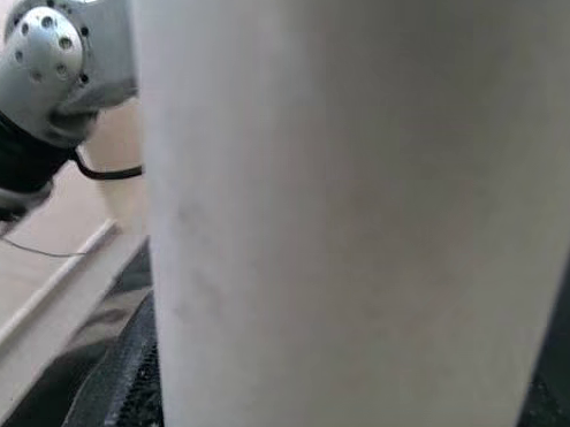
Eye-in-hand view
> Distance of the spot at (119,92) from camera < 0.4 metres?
Yes.
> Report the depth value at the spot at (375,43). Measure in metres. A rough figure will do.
0.05 metres.
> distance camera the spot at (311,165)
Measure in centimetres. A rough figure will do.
5 centimetres.
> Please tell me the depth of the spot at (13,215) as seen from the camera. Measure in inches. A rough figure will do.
10 inches.
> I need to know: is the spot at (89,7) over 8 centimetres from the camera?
Yes.
